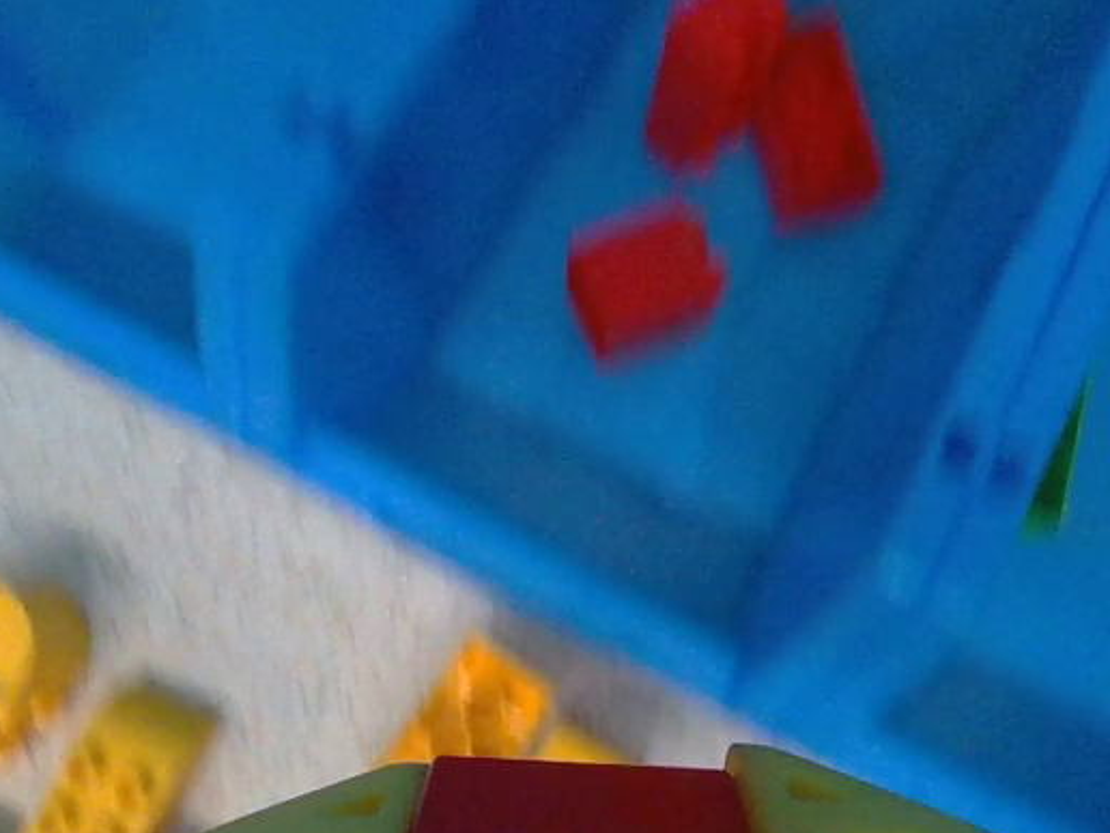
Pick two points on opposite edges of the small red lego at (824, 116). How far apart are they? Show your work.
Real span ≈ 3.5 cm
Endpoints: (755, 136), (863, 105)
Span in pixels = sqrt((863 - 755)^2 + (136 - 105)^2) = 112 px
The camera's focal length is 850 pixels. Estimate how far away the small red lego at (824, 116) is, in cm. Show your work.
Distance = focal length * real span / span in pixels = 850 * 3.5 / 112 = 26.6 cm
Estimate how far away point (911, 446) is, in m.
0.17
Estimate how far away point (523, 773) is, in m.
0.08
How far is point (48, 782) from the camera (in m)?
0.26
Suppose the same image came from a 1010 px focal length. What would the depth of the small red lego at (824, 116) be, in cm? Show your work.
Distance = focal length * real span / span in pixels = 1010 * 3.5 / 112 = 31.6 cm
